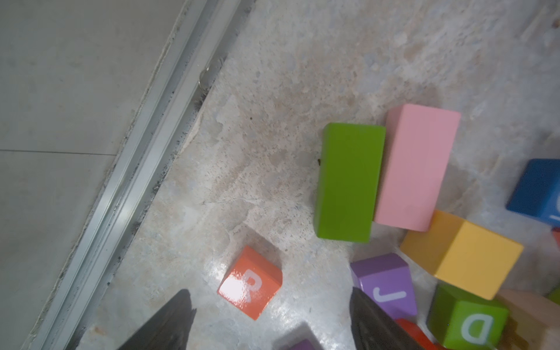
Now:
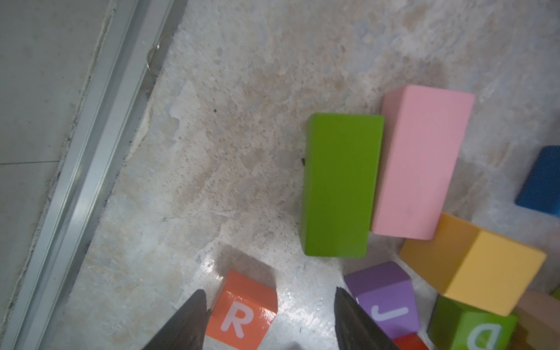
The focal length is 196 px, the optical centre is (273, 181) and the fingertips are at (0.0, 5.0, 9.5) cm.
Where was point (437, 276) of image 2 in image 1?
[429, 261]
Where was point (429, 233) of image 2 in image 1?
[425, 225]
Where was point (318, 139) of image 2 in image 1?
[331, 143]
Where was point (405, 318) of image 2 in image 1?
[403, 301]
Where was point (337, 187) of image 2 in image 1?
[346, 182]
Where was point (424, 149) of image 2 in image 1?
[419, 154]
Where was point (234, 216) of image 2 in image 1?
[260, 204]
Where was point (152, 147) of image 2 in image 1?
[200, 144]
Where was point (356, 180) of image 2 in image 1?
[362, 177]
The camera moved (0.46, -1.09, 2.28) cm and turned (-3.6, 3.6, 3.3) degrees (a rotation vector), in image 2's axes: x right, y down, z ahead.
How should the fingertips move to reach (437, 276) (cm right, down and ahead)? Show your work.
Same point in image 1: (429, 261)
Lens distortion: small
Without the rotation = (429, 261) rotated by (3.6, -3.6, -3.3) degrees = (410, 236)
Disparity in y = 236 − 276 = -40 px
Pixels from centre = 236 − 181 = 55 px
Depth = (focal length × move down − pixels from centre × move ahead) / disparity = (196 × (-1.09) − 55 × 2.28) / (-40) = (-213.64 − 125.4) / (-40) = -339.04 / (-40) = 8.5 cm
Right of the camera ≈ 7.1 cm
Down from the camera ≈ 3.8 cm
From the fingertips = (right, down, depth) − fingertips = (7.1, 3.8, 8.5) − (0.0, 5.0, 9.5) = (7.1, -1.2, -1.0) cm
Between the fingers? no
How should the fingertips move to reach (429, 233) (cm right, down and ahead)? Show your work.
Same point in image 1: (425, 225)
Lens distortion: small
Without the rotation = (425, 225) rotated by (3.6, -3.6, -3.3) degrees = (407, 203)
Disparity in y = 203 − 233 = -30 px
Pixels from centre = 203 − 181 = 22 px
Depth = (focal length × move down − pixels from centre × move ahead) / disparity = (196 × (-1.09) − 22 × 2.28) / (-30) = (-213.64 − 50.16) / (-30) = -263.8 / (-30) = 8.8 cm
Right of the camera = (x − centre x) × depth / focal length = (429 − 273) × 8.8 / 196 = 7.0 cm
Down from the camera = (y − centre y) × depth / focal length = (233 − 181) × 8.8 / 196 = 2.3 cm
From the fingertips = (right, down, depth) − fingertips = (7.0, 2.3, 8.8) − (0.0, 5.0, 9.5) = (7.0, -2.7, -0.7) cm
Between the fingers? no
